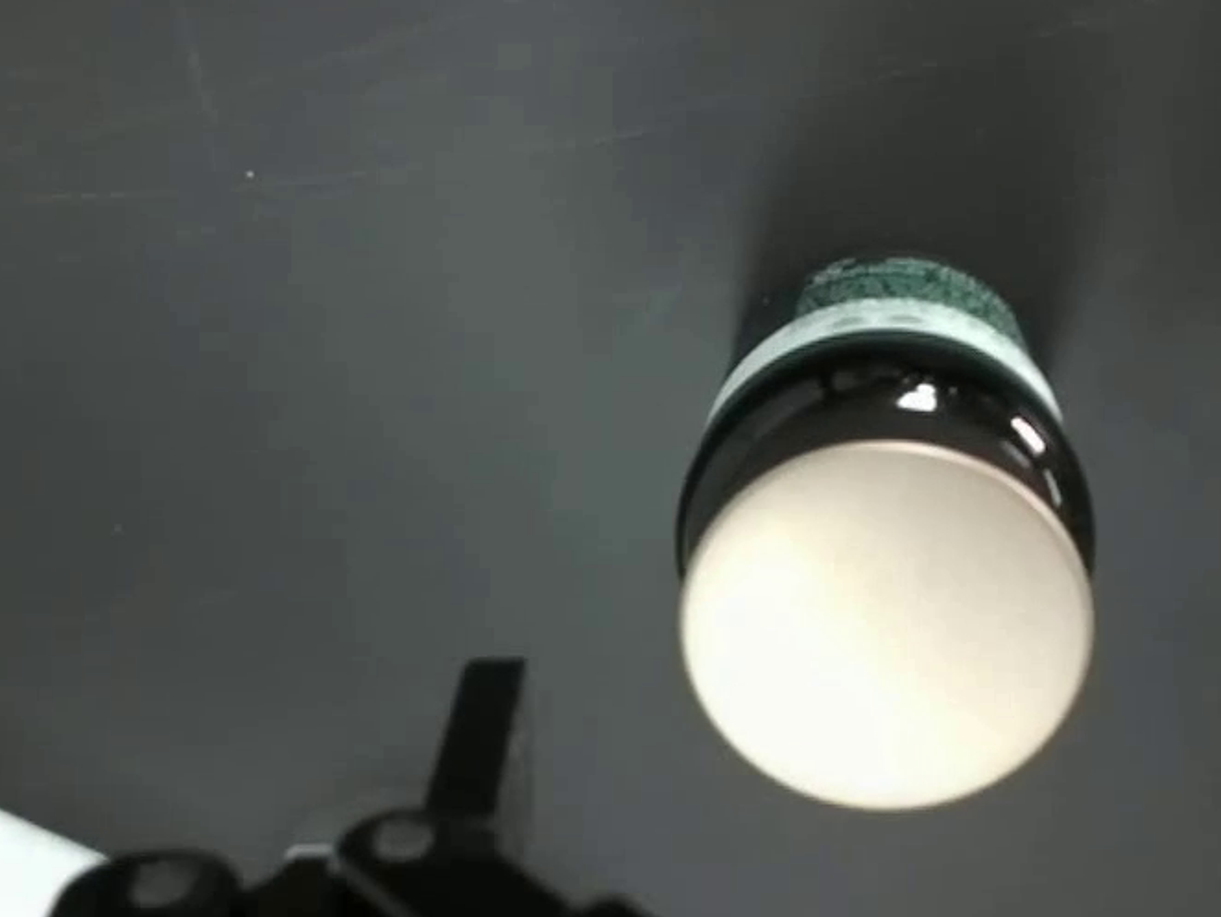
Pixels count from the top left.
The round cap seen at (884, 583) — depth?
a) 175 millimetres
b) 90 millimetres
a) 175 millimetres
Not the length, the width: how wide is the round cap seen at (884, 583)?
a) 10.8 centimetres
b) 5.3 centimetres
b) 5.3 centimetres
